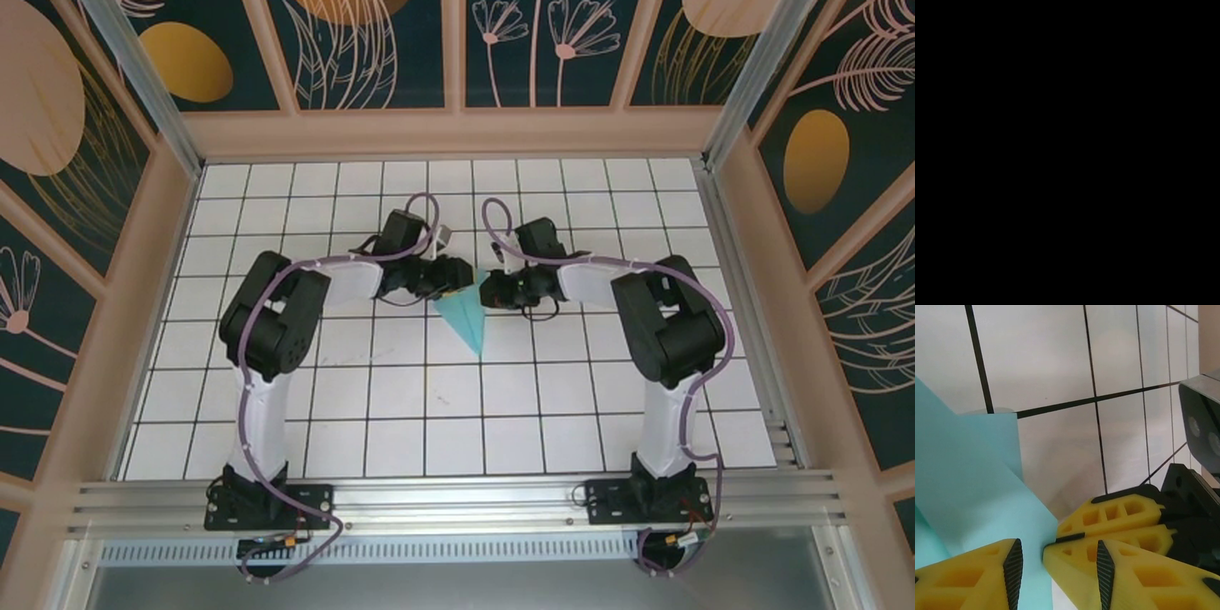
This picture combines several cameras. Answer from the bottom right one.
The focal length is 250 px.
(1) is it lined up with the slim light turquoise paper plane at pixel column 930, row 470 within 0.02 m or not
(Y/N)
Solution: N.
(2) How far ahead along the tool axis is the slim light turquoise paper plane at pixel column 930, row 470 from the TCP (m)?
Solution: Around 0.019 m to go.
